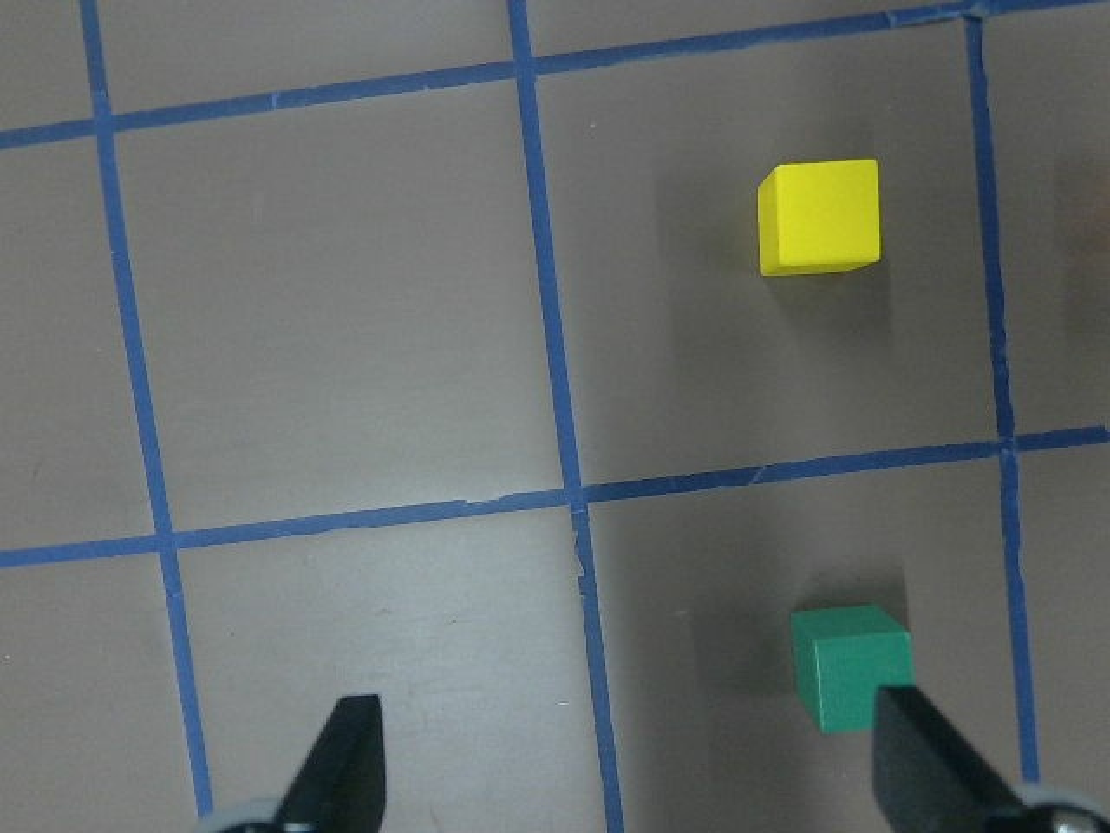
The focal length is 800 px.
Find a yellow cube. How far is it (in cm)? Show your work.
Position in the image: (819, 217)
Endpoints: (756, 220), (879, 215)
Size in the image = √((879 − 756)² + (220 − 215)²) = 123 px
True size ≈ 6.3 cm
Depth = focal length × true size / size in the image = 800 × 6.3 / 123 = 41.0 cm
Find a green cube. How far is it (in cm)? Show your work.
Position in the image: (852, 669)
Endpoints: (847, 605), (860, 730)
Size in the image = √((860 − 847)² + (730 − 605)²) = 126 px
True size ≈ 6.6 cm
Depth = focal length × true size / size in the image = 800 × 6.6 / 126 = 41.9 cm
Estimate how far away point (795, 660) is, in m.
0.454
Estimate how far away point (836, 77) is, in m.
0.435
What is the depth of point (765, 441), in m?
0.450
